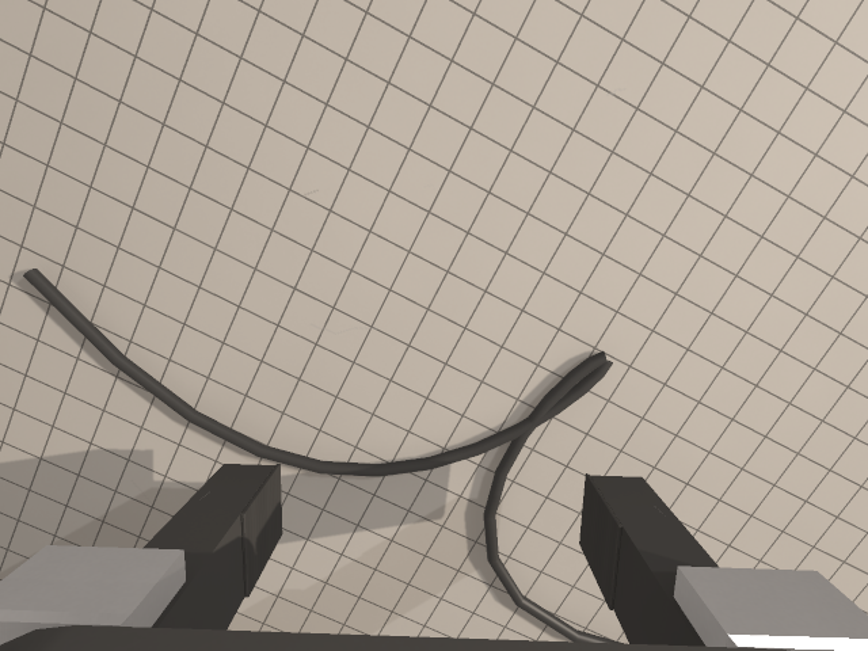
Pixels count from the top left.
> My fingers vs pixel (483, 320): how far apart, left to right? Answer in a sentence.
That's 1.5 cm to the right.
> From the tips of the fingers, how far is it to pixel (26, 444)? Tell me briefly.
roughly 13.1 cm
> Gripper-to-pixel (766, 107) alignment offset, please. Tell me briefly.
Approximately 9.0 cm to the right and 10.4 cm up.
